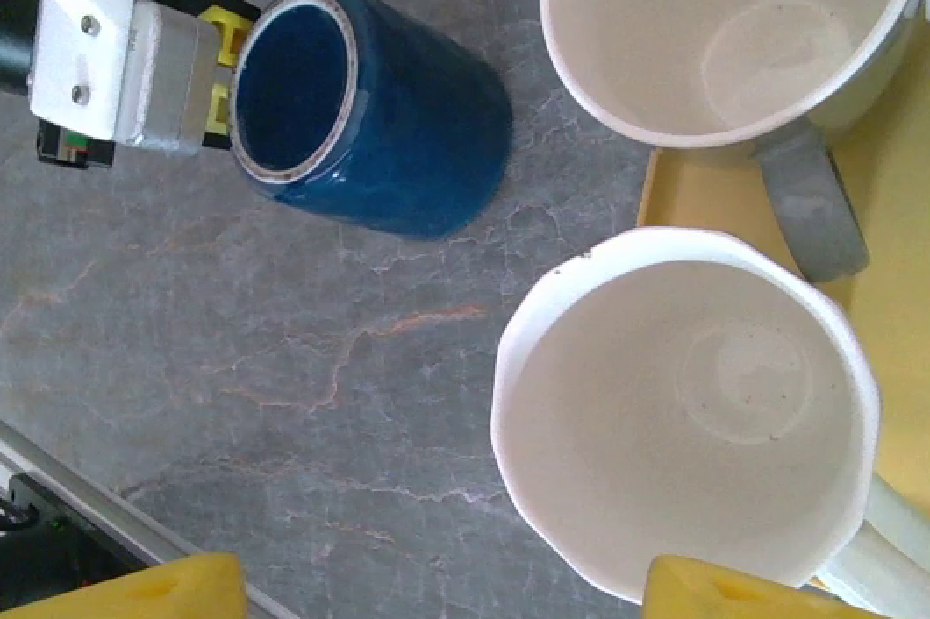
vertically in the picture, does the white mug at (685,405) go down or up to reach the grey handle?
a) up
b) down
Answer:
a)
Image-space vertical direction needed to move the yellow tray at (922,307) onto the grey handle: up or down?
a) up
b) down
Answer:
a)
Left or right: which way does the white mug travel to reach the yellow tray at (922,307) in this shot?
a) left
b) right
Answer:
b)
